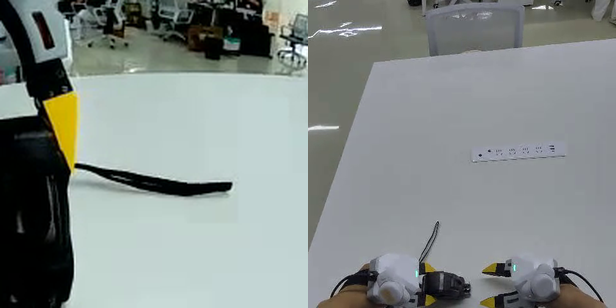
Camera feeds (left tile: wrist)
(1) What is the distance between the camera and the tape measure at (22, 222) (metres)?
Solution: Approximately 0.14 metres.
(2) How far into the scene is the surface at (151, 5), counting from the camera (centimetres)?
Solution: Approximately 516 centimetres.
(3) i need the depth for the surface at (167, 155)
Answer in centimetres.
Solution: Approximately 32 centimetres.
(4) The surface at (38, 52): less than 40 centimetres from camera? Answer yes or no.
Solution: Yes.
